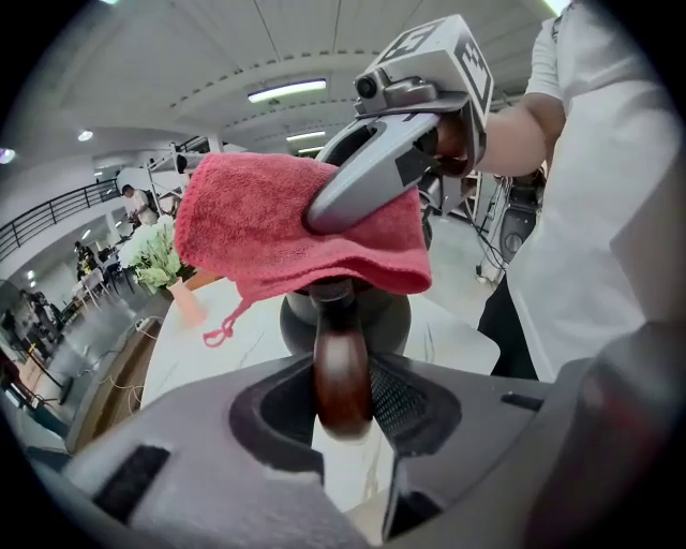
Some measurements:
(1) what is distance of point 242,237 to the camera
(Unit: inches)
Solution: 3.8 in.
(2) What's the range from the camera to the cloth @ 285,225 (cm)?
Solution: 10.4 cm.
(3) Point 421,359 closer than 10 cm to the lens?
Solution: No.
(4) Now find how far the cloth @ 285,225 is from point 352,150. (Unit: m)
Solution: 0.091 m.
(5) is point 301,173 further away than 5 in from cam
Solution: No.
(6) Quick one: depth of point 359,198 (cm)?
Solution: 10.3 cm.
